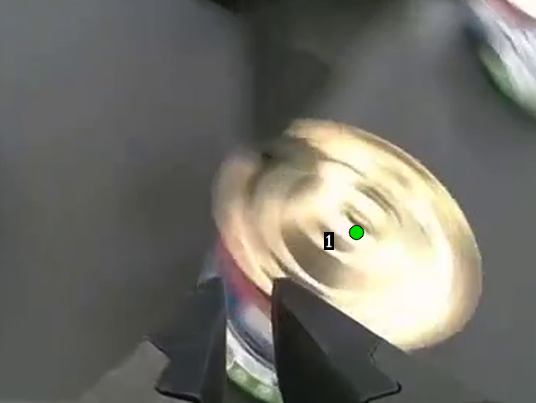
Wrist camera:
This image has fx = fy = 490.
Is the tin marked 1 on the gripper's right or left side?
Right.
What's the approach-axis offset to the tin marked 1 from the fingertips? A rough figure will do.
5 centimetres.
